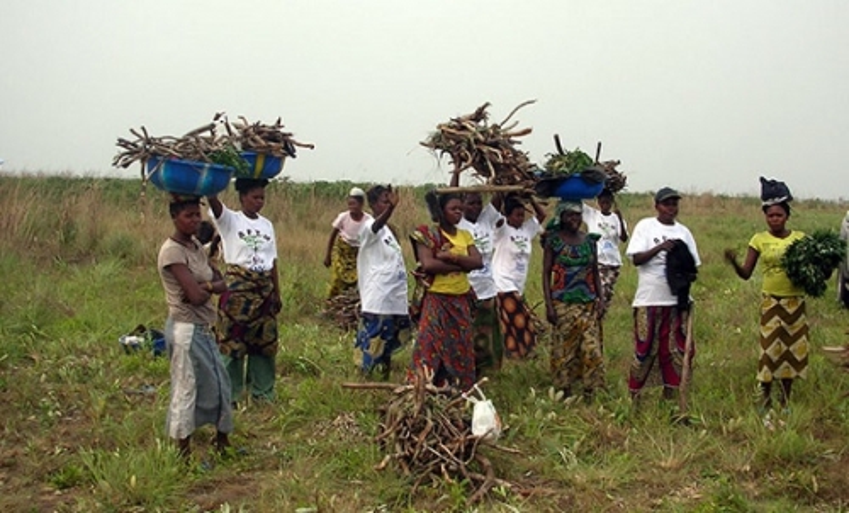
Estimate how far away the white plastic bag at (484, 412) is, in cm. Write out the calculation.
Opposite edges: (478, 385), (485, 440)
Physical span ≈ 29.9 cm
Apparent span = √((485 − 478)² + (440 − 385)²) = 55 px
Focal length ≈ 840 px
Distance = focal length × physical span / apparent span = 840 × 29.9 / 55 = 456.7 cm
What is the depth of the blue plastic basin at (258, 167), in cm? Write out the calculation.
Opposite edges: (239, 155), (285, 159)
Physical span ≈ 30.1 cm
Apparent span = √((285 − 239)² + (159 − 155)²) = 46 px
Distance = focal length × physical span / apparent span = 840 × 30.1 / 46 = 549.7 cm
